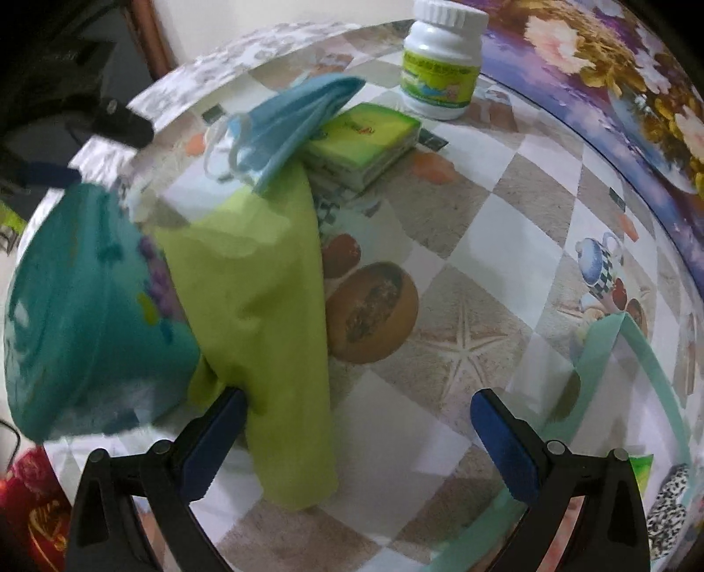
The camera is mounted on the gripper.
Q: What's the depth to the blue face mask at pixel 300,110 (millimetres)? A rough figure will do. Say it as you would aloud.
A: One hundred seventeen millimetres.
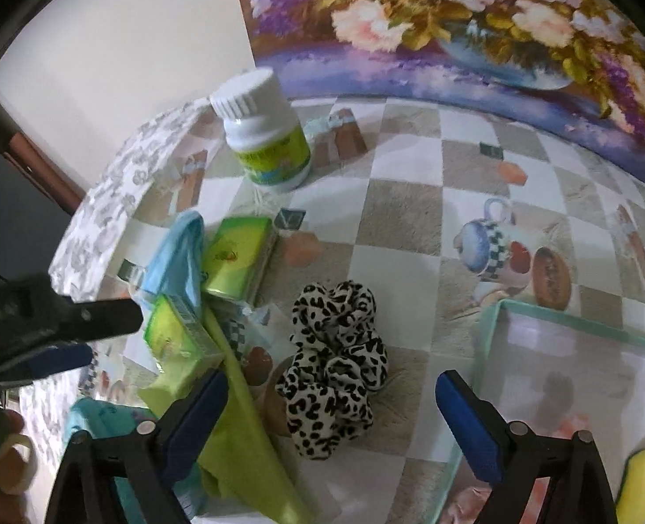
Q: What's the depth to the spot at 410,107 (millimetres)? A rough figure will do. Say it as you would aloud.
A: Two hundred sixty-five millimetres.
